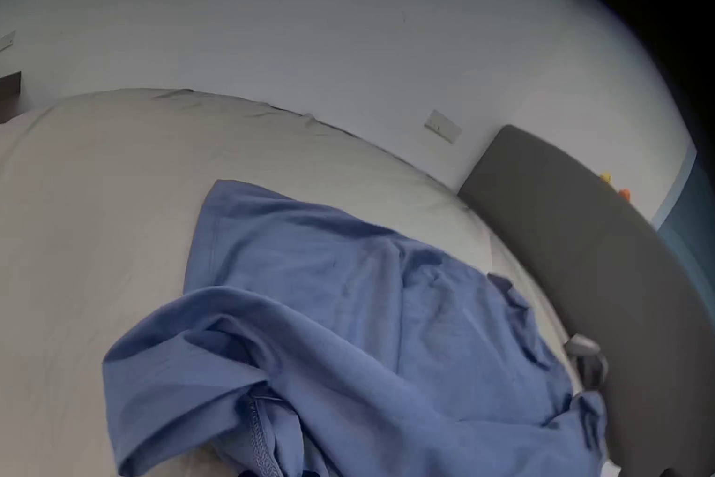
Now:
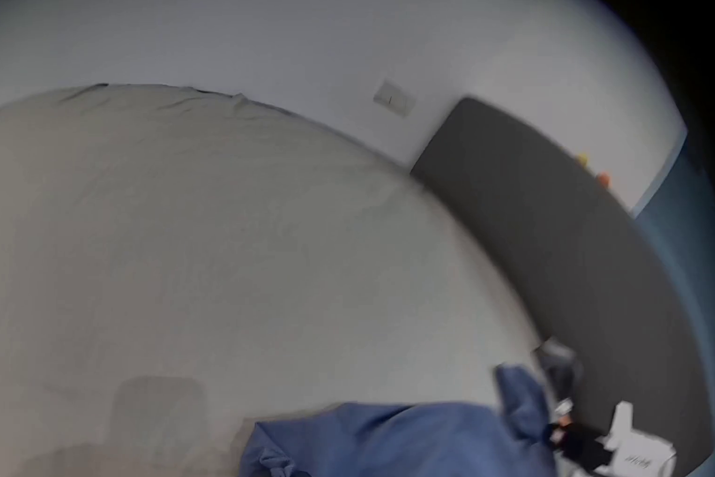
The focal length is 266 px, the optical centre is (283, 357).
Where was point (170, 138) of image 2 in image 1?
[264, 140]
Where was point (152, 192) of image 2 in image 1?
[262, 168]
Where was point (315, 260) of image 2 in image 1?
[373, 222]
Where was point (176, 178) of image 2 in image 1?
[277, 164]
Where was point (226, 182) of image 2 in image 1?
[311, 172]
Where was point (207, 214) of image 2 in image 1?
[301, 185]
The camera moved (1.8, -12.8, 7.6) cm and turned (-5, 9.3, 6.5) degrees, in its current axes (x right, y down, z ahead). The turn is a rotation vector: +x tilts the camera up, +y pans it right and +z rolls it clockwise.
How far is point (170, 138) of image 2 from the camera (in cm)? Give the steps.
In image 1: (264, 140)
Lens distortion: too large to triangulate
Depth by eye ≈ 28.5 cm
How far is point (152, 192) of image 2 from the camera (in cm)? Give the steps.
In image 1: (262, 168)
Lens distortion: too large to triangulate
Depth by eye ≈ 20.7 cm
